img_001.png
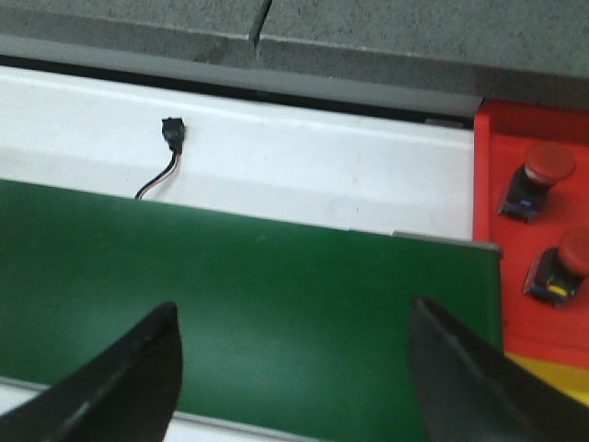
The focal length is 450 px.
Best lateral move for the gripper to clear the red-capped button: left.
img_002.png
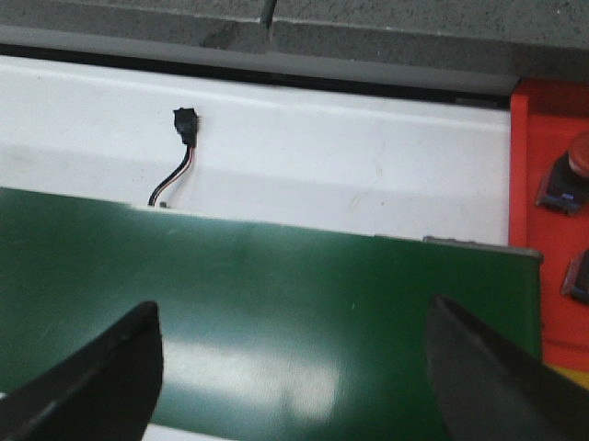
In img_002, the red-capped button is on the right.
